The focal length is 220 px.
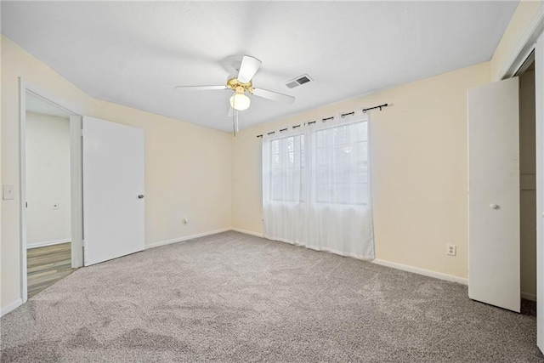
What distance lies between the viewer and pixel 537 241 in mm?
1436

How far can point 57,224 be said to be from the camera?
4.02 m

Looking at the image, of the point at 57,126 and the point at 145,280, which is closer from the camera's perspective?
the point at 145,280

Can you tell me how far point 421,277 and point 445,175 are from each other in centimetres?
116

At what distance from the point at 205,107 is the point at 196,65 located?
124 centimetres

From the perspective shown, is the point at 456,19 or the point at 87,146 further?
the point at 87,146

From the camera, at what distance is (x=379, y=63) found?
7.43 ft

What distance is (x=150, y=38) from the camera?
1.84 m

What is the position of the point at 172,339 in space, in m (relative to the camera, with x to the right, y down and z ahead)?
(-0.67, 1.08, 1.52)

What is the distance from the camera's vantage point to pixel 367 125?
3016 mm

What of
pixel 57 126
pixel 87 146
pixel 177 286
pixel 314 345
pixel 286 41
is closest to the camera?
pixel 314 345

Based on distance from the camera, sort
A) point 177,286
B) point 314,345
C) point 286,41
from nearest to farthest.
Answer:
point 314,345, point 286,41, point 177,286

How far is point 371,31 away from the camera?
1782mm

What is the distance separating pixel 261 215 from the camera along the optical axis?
4.51 meters

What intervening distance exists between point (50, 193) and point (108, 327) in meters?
3.72

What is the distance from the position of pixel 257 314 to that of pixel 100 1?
8.26ft

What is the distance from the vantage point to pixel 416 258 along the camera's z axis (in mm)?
2660

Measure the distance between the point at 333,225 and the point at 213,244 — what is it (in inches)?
81.3

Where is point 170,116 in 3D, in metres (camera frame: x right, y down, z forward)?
(-1.81, -1.15, 3.97)

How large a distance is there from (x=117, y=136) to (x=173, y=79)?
4.67 ft

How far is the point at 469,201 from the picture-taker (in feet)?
6.48

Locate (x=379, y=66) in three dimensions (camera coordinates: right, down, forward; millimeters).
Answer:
(1122, -1197, 2330)

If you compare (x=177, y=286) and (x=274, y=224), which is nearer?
(x=177, y=286)
